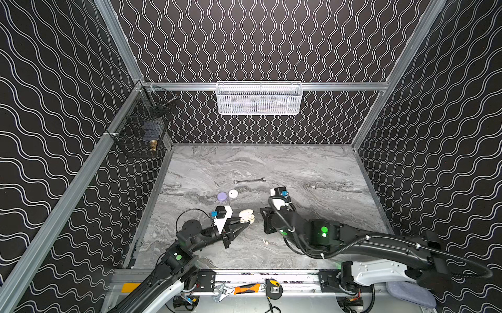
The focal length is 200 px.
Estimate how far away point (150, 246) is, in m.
0.850
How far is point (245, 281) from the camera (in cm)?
77.2
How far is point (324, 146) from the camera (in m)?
1.224
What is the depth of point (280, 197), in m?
0.567
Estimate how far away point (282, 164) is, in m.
1.139
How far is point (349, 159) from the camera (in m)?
1.164
